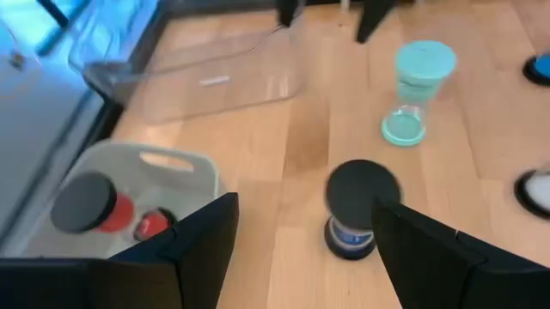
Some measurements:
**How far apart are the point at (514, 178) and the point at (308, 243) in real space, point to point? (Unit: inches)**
7.9

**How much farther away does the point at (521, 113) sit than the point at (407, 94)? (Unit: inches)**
2.0

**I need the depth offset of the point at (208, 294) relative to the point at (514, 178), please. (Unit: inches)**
-7.0

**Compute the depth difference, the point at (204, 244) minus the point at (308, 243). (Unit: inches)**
-7.3

